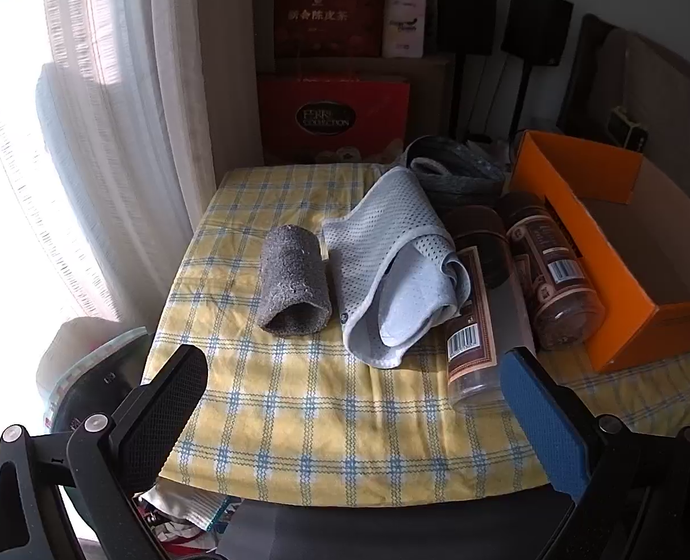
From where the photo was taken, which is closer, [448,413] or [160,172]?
[448,413]

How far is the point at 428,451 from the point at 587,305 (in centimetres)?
16.1

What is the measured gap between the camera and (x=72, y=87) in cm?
24.4

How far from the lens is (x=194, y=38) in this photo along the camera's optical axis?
0.283 meters

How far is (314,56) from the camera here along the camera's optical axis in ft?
1.990

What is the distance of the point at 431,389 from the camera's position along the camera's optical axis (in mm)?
247

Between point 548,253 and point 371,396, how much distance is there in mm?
187

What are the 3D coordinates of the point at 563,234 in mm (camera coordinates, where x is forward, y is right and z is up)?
(298, 217, 41)

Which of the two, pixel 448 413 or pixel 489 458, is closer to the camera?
pixel 489 458

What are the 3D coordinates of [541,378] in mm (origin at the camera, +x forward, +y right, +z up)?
(82, 53, -28)

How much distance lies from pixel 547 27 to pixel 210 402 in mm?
1048

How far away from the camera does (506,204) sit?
0.327 meters

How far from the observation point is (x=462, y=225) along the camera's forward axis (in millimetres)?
278

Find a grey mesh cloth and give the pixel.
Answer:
(390,257)

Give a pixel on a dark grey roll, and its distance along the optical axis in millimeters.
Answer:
(294, 285), 254 millimeters

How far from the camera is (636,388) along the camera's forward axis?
0.227 meters

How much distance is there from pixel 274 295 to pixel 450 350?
5.22 inches

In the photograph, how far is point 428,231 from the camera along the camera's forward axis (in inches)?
9.21

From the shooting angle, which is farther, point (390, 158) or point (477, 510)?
point (390, 158)
